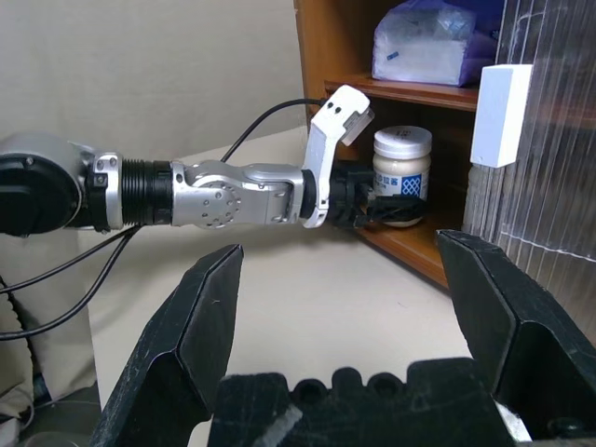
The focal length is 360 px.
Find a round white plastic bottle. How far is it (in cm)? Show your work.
Position in the image: (402, 146)
Opposite edges: (400, 193), (403, 126)
Size in pixels = √((403 − 400)² + (193 − 126)²) = 67 px
Real size ≈ 6.8 cm
Depth = focal length × real size ÷ size in pixels = 360 × 6.8 ÷ 67 = 36.5 cm
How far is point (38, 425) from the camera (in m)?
1.018
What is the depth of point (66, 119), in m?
0.883
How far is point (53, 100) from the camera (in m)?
0.857
